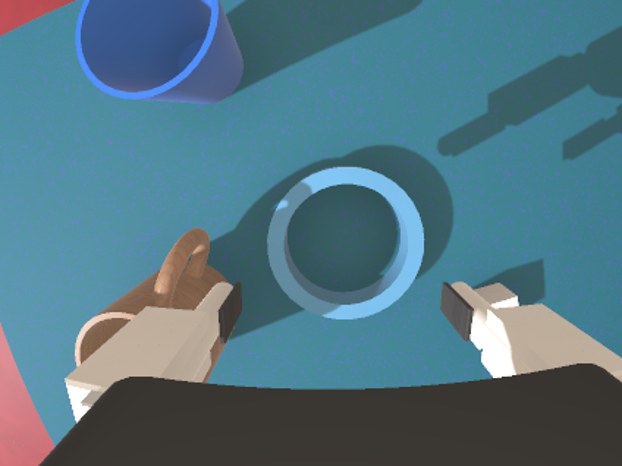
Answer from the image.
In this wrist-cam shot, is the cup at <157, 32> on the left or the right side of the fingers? left
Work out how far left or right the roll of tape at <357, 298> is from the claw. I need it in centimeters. right: 1.5 cm
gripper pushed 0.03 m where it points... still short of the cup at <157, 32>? yes
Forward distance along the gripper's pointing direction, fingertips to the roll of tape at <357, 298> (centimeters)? 9.5 cm
